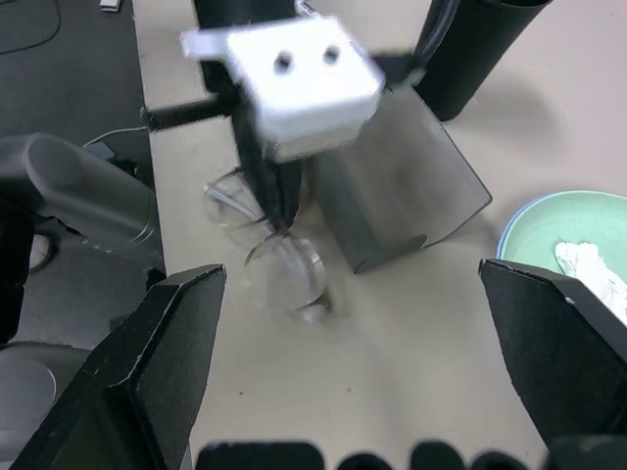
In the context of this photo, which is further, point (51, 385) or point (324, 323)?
point (51, 385)

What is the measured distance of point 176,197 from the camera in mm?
276

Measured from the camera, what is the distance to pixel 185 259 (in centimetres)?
25.4

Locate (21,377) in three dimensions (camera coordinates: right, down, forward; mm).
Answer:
(-235, 117, 310)

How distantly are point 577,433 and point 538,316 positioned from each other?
21mm

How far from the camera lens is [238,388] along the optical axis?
225 millimetres

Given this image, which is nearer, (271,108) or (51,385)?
(271,108)

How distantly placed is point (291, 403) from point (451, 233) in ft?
0.528

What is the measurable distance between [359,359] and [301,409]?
0.151 ft

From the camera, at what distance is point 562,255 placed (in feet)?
0.934

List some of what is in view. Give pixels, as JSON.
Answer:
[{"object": "case", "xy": [411, 191]}]

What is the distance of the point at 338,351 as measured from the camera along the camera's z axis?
0.240 meters

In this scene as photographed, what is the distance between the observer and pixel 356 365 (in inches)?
9.35

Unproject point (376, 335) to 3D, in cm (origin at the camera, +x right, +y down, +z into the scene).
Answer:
(4.4, 6.5, 24.7)

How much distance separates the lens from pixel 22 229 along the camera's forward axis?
14.27 inches

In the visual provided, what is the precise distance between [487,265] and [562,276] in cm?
2.3

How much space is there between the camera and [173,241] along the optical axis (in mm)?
261

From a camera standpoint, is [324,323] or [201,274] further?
[324,323]
